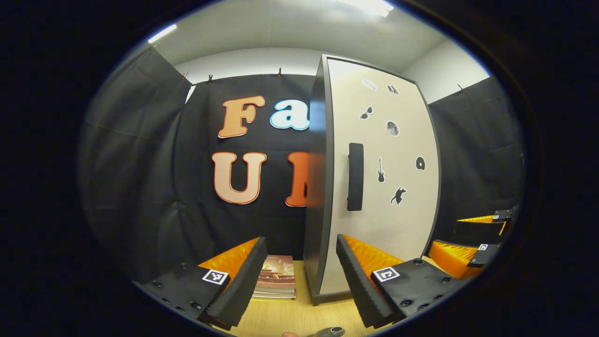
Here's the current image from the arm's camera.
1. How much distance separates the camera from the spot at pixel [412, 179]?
Depth: 0.317m.
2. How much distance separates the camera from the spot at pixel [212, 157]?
Depth: 0.733m.
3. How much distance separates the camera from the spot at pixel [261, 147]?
Depth: 0.748m.
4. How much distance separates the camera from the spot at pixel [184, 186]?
Depth: 0.700m.
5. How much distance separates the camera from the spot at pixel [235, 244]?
Depth: 0.700m.
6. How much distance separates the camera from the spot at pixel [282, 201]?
Depth: 0.720m.
